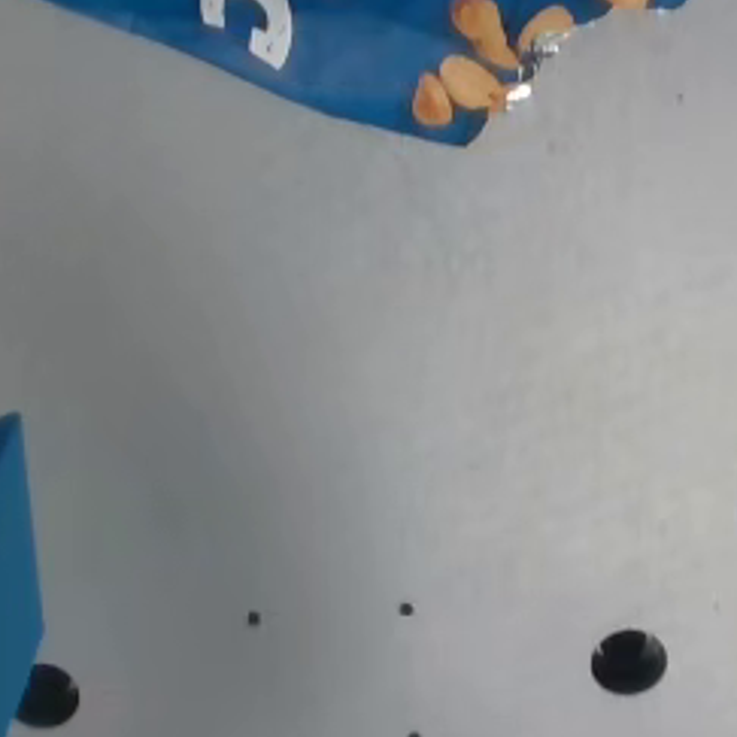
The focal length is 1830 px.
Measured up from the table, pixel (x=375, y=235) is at 0 millimetres.
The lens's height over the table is 372 millimetres.
